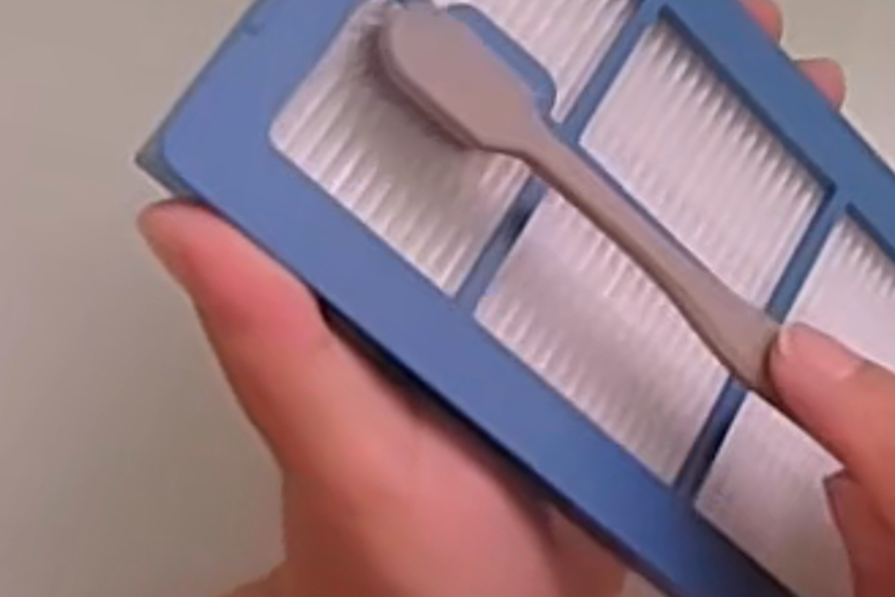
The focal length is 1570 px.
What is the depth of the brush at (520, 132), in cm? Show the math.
Edge pixels: (383, 10), (772, 396)
True size across the view ≈ 8.2 cm
Size in pixels = sqrt((772 - 383)^2 + (396 - 10)^2) = 548 px
Distance from the camera = focal length * true size / size in pixels = 1570 * 8.2 / 548 = 23.5 cm
